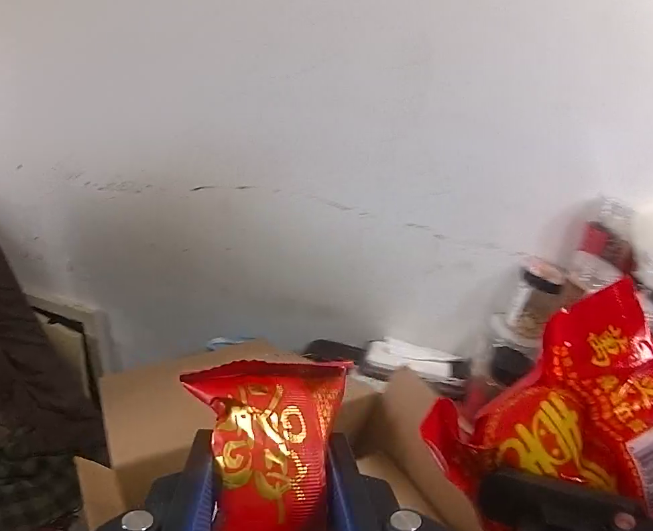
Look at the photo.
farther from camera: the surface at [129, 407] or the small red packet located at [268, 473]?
the surface at [129, 407]
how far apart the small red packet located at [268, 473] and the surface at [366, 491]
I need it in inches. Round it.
1 inch
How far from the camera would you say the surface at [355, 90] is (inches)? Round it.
19 inches
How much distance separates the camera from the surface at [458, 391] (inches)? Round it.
20 inches
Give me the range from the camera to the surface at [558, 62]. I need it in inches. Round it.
16 inches
